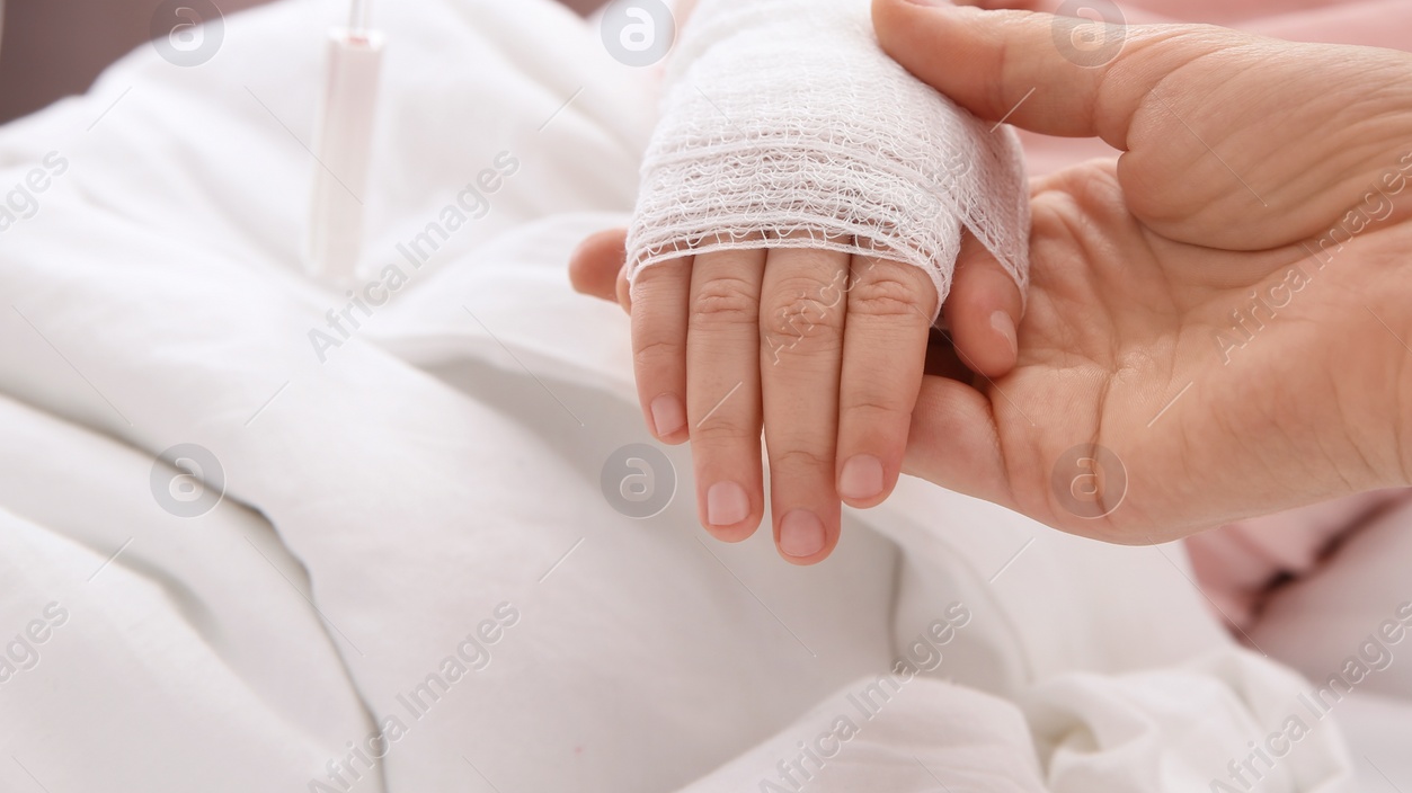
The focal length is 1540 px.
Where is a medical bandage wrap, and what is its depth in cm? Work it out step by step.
Pixel: (818, 128)
Endpoints: (674, 56), (1023, 229)
Apparent size = √((1023 − 674)² + (229 − 56)²) = 390 px
True size ≈ 6.8 cm
Depth = focal length × true size ÷ apparent size = 1540 × 6.8 ÷ 390 = 26.9 cm
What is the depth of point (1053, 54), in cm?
28.2
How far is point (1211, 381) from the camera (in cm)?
26.1
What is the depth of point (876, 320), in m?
0.255
